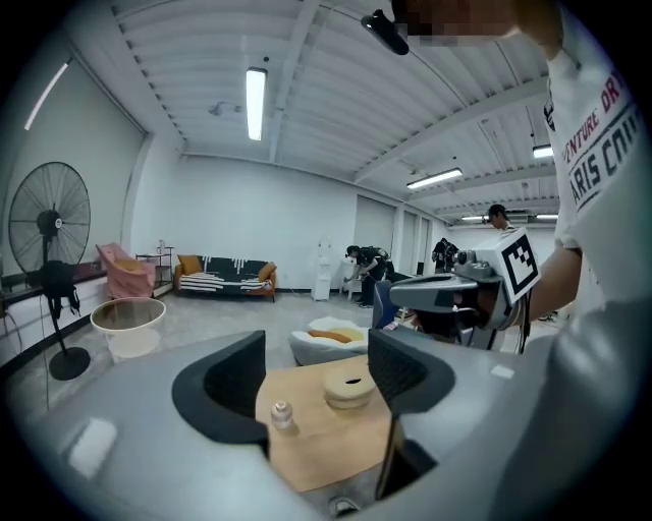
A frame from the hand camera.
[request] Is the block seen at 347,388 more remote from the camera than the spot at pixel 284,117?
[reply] no
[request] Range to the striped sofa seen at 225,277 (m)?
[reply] 2.415 metres
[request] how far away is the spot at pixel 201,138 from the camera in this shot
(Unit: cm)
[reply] 204.5 centimetres
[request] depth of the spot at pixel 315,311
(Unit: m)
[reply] 2.480 metres
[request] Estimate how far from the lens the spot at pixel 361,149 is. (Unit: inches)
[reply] 95.7 inches
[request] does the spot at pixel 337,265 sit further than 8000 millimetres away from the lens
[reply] no
